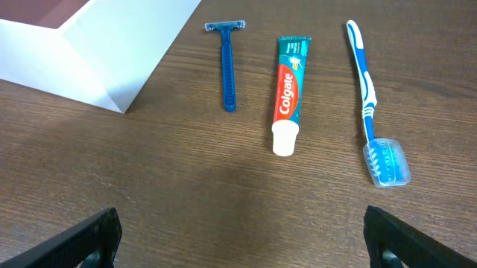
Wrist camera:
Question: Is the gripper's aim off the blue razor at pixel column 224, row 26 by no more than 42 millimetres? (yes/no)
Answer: no

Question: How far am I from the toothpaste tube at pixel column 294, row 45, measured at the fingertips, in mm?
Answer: ~209 millimetres

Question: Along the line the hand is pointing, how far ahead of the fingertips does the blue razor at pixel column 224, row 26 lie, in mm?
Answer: ~233 millimetres

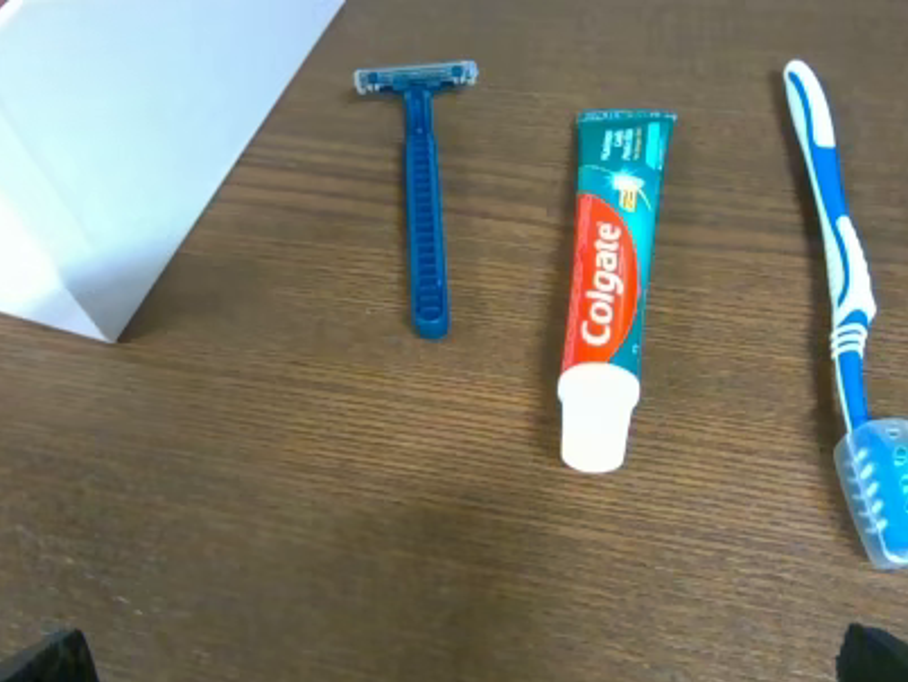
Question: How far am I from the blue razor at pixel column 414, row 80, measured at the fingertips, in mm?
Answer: ~244 millimetres

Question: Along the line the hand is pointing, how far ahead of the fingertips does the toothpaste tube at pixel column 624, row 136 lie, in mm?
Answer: ~194 millimetres

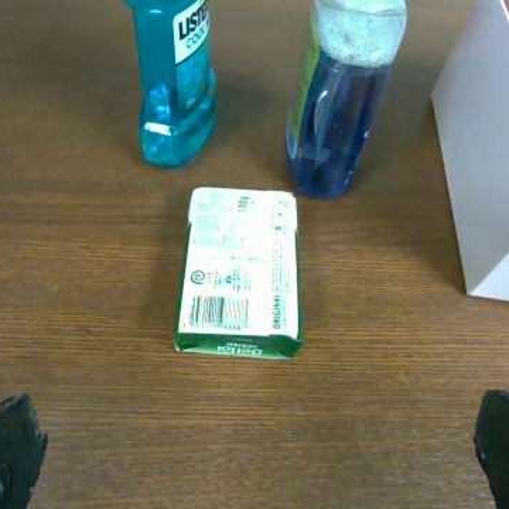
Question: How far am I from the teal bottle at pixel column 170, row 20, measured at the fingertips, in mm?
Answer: ~194 millimetres

